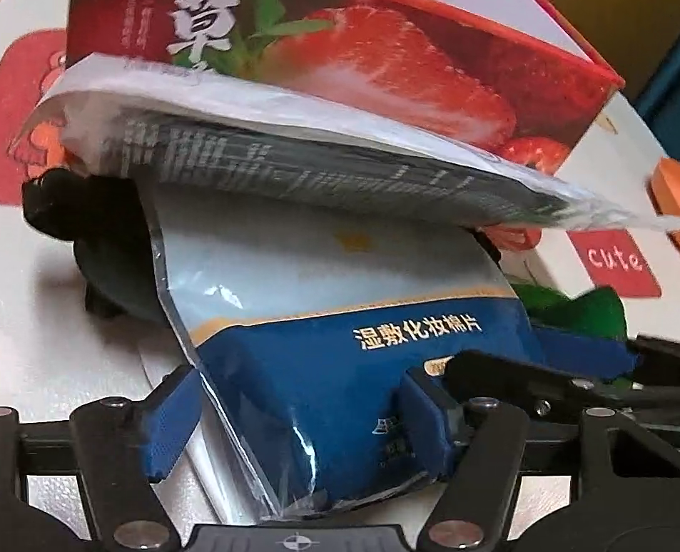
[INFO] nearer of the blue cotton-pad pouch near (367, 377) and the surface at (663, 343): the blue cotton-pad pouch near (367, 377)
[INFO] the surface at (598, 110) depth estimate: 28.7 cm
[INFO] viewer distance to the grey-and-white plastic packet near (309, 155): 17.1 cm
